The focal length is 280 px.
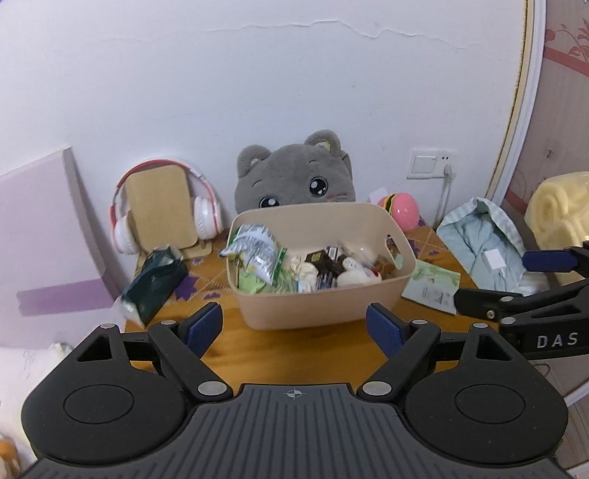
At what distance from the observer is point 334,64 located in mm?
455

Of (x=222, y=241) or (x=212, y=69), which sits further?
(x=222, y=241)

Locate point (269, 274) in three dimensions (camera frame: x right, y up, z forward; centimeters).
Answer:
(-4.1, -5.6, 45.0)

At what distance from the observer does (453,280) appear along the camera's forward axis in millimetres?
527

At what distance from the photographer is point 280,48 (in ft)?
1.408

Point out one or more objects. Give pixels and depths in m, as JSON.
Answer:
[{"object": "dark green packet", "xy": [153, 287], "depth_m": 0.484}, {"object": "wooden desk", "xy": [295, 351], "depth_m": 0.428}, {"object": "silver-and-green snack bag", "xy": [254, 252], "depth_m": 0.444}, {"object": "grey cat plush", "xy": [295, 175], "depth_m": 0.535}]

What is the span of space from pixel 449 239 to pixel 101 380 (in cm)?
81.3

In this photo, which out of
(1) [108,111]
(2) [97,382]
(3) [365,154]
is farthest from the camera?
(3) [365,154]

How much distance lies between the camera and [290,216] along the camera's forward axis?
1.758ft

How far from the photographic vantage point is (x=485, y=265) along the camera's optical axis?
0.616 m

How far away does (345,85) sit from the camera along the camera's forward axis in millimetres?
482

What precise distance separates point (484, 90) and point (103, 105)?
2.859ft

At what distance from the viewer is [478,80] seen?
51.3 cm

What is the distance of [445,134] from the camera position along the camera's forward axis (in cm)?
58.1

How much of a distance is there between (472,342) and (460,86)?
0.689 meters

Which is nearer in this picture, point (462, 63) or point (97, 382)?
point (97, 382)

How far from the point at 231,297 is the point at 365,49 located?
1.784ft

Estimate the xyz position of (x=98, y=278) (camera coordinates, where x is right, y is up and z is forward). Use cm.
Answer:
(-49.5, -9.2, 58.5)
